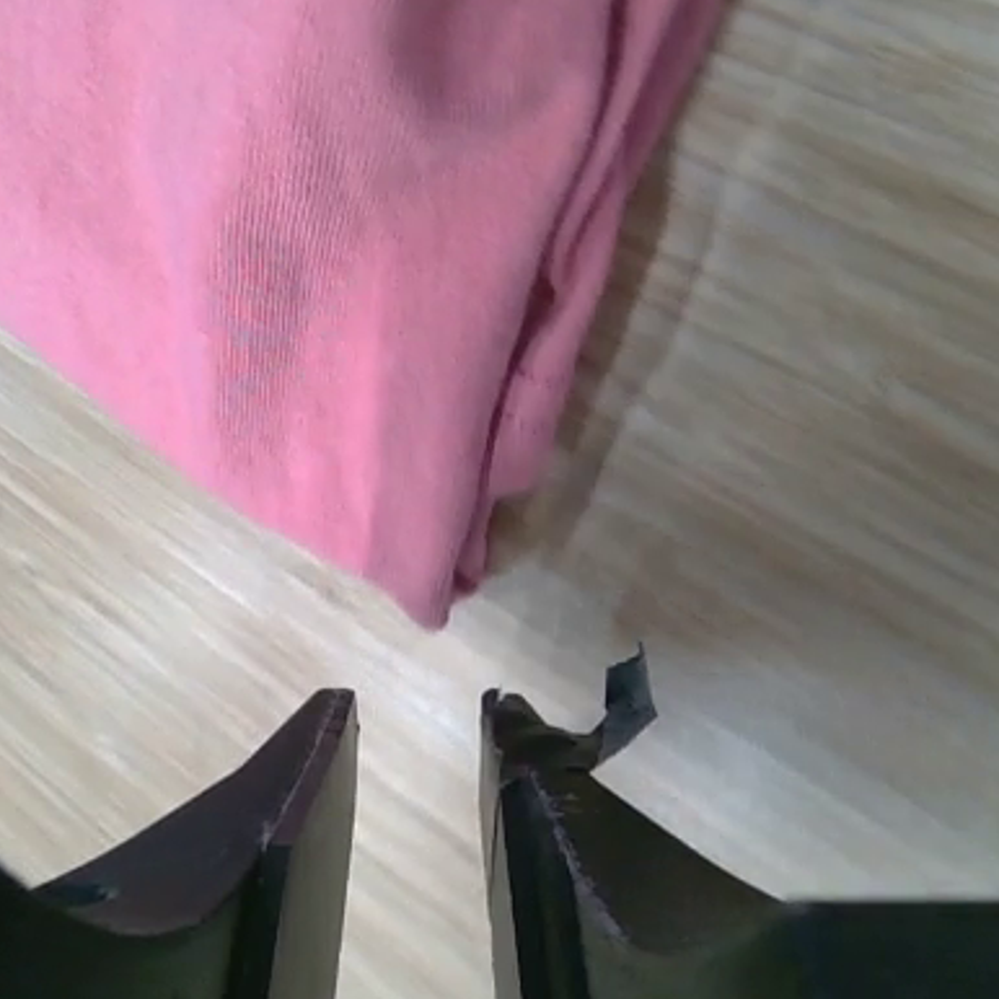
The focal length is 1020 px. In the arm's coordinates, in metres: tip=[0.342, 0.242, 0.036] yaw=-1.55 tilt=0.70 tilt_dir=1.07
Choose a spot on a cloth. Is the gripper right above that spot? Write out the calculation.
Cloth: at (293, 208)
Spot straight below the gripper: (496, 643)
Error right in the image ≈ -0.015 m
Error up in the image ≈ 0.070 m
Image right, in the arm's axes = (cos(yaw), sin(yaw)) = (cos(-1.55), sin(-1.55)) = (0.021, -1.000)
Image up, in the arm's axes = (-sin(yaw), cos(yaw)) = (1.000, 0.021)
Move = error right · image right + error up · image up = -0.015 · (0.021, -1.000) + 0.070 · (1.000, 0.021) = (0.070, 0.016) m
Goal = tip + move = (0.342, 0.242) + (0.070, 0.016) = (0.412, 0.258) m
Length of the move = √(0.070² + 0.016²) = 0.072 m
Lined up (within 0.02 m)? 0.072 ≥ 0.02, so no
